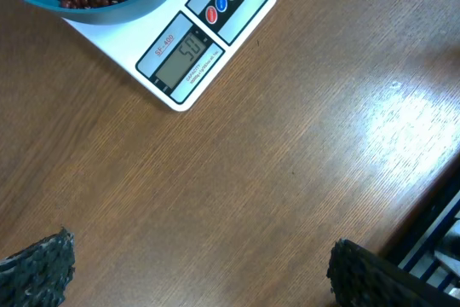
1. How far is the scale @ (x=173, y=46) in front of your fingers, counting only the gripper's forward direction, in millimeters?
203 mm ahead.
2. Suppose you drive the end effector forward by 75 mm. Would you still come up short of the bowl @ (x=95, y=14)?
Yes
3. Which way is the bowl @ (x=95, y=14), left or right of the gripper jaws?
I'm going with left.
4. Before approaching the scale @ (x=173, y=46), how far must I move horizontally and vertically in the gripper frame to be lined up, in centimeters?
Go 3.1 cm to the left and 4.9 cm up.
